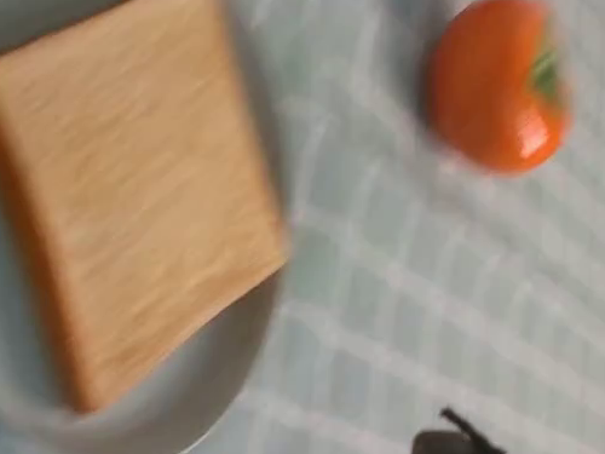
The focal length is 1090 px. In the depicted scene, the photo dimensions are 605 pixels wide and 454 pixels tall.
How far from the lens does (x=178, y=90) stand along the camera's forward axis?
1.283 ft

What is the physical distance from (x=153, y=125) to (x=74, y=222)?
2.29 inches

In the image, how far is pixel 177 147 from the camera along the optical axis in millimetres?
387

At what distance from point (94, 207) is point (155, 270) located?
0.124ft

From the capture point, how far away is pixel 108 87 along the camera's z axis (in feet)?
1.163

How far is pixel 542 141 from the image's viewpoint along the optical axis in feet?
1.909

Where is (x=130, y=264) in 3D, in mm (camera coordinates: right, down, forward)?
(-57, 12, 357)

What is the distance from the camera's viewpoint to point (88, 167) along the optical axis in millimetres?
342

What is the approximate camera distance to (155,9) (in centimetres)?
38.3

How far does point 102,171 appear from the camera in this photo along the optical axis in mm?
348

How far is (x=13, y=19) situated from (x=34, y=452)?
141 millimetres

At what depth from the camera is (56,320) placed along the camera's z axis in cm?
33.3

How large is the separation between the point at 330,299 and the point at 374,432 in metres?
0.075

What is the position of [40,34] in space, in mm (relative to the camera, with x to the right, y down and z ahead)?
(-87, -64, 357)

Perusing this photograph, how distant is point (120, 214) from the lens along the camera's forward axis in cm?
35.5

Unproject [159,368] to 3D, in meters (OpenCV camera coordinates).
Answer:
(-0.053, 0.053, 0.403)
